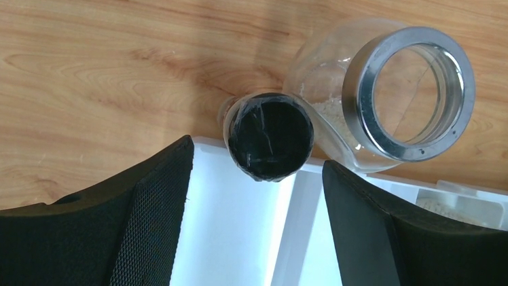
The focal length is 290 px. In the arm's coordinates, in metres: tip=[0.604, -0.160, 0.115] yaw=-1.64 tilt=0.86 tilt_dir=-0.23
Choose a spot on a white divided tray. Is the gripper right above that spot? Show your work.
White divided tray: pixel (256, 240)
Spot straight below the gripper: (257, 162)
Gap right in the picture ≈ 0.018 m
Gap up in the picture ≈ -0.080 m
Picture right, in the arm's axes = (cos(yaw), sin(yaw)) = (cos(-1.64), sin(-1.64)) = (-0.069, -0.998)
Picture up, in the arm's axes = (-sin(yaw), cos(yaw)) = (0.998, -0.069)
Move = gap right × picture right + gap up × picture up = 0.018 × (-0.069, -0.998) + (-0.080) × (0.998, -0.069) = (-0.081, -0.012) m
Target = tip + move = (0.604, -0.160) + (-0.081, -0.012) = (0.523, -0.172) m
Length of the move = √((-0.081)² + (-0.012)²) = 0.082 m
Lined up (within 0.02 m)? 0.082 ≥ 0.02, so no
